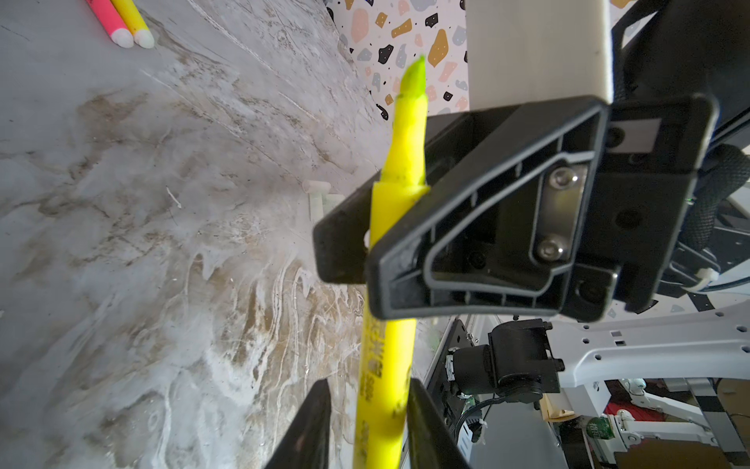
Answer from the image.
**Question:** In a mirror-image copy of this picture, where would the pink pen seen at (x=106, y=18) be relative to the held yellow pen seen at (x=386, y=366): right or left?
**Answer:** right

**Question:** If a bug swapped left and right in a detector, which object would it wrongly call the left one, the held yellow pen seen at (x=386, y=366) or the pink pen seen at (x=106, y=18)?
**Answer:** the held yellow pen

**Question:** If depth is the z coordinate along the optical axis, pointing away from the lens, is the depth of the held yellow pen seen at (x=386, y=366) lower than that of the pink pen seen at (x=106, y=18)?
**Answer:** yes

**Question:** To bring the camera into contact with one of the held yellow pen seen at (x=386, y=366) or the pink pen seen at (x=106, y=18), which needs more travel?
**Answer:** the pink pen

